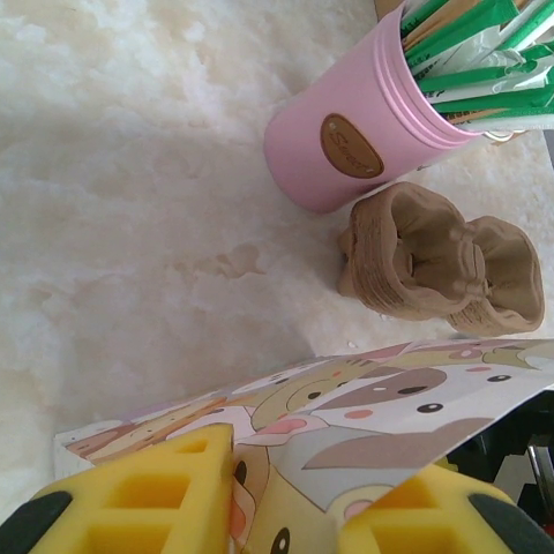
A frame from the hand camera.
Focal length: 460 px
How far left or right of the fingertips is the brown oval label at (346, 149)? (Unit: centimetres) It's 5.6 centimetres right.
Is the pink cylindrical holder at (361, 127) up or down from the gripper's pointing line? It's up.
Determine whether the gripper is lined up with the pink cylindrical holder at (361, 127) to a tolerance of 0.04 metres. Nope.
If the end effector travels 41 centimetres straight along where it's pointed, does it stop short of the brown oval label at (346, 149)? Nope.
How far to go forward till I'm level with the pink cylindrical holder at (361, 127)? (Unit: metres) Around 0.260 metres to go.
